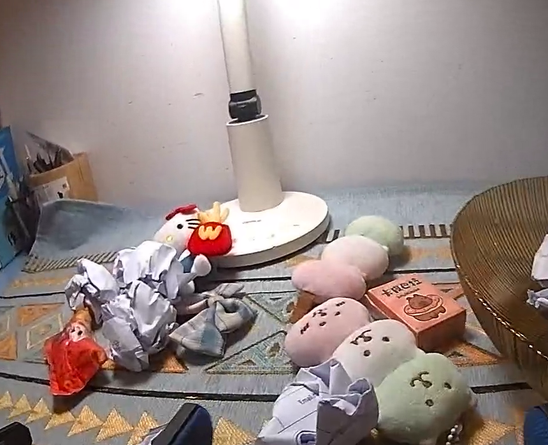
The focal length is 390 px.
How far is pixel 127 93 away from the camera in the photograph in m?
0.490

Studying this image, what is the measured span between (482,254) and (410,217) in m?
0.162

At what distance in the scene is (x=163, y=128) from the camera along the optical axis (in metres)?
0.498

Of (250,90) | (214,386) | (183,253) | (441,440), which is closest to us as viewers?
(441,440)

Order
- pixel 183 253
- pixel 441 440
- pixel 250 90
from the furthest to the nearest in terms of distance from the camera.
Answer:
pixel 250 90 > pixel 183 253 > pixel 441 440

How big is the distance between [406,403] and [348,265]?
12.8 centimetres

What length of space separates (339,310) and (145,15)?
447mm

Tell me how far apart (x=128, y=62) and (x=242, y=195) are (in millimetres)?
256

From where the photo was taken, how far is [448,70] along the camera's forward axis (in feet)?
1.265

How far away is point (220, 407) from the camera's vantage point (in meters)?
0.205

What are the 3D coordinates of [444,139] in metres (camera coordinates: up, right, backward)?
(0.101, 0.189, -0.415)

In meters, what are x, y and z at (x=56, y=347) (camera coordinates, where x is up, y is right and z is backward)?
(-0.083, -0.170, -0.256)

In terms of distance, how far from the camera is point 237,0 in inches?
13.79

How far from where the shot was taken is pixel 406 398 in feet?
0.497

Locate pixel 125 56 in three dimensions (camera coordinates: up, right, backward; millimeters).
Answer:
(226, -208, -471)

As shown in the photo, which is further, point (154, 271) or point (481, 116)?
point (481, 116)

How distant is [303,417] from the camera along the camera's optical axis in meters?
0.152

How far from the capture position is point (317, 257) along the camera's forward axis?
34.1 cm

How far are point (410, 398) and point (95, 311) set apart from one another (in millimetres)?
259

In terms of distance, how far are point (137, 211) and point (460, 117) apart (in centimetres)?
43.2

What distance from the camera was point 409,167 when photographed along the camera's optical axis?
43.7cm

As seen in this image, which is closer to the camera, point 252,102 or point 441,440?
point 441,440

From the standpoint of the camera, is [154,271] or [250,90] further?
[250,90]
